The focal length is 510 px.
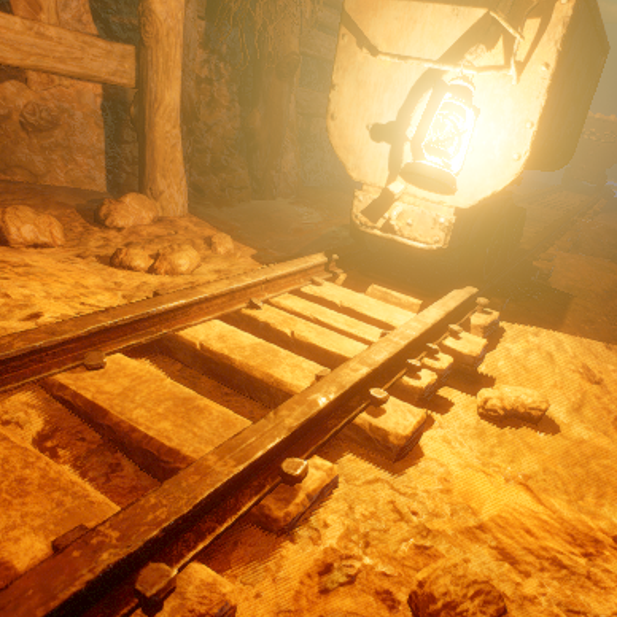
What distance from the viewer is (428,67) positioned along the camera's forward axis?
7.13 ft

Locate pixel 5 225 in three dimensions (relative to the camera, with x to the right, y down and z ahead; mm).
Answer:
(-1486, -414, 2713)

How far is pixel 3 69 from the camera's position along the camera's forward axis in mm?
3412

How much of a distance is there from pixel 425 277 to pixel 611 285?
1.92m

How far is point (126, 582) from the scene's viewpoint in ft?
2.92

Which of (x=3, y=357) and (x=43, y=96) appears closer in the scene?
(x=3, y=357)

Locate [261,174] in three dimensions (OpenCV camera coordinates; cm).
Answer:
(-38, -117, 452)

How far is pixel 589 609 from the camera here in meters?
1.00

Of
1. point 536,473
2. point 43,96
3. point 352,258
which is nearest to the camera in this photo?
point 536,473

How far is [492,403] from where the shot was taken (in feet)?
6.07

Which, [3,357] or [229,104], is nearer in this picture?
[3,357]

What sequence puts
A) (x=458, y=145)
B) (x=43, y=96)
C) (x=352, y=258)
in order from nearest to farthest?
(x=458, y=145)
(x=352, y=258)
(x=43, y=96)

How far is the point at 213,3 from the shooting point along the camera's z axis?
13.6ft

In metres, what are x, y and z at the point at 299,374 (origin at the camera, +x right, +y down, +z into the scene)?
(-0.02, 0.21, 1.66)

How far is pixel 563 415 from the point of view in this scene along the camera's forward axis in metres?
1.96

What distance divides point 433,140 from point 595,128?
363 inches

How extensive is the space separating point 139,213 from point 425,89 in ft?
6.75

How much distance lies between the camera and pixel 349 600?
968 mm

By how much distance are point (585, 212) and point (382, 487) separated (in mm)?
7024

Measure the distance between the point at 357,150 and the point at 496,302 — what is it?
1118 millimetres

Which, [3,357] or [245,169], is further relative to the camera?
[245,169]

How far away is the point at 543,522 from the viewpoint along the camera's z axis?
1.30 m

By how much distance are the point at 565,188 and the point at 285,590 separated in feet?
36.2
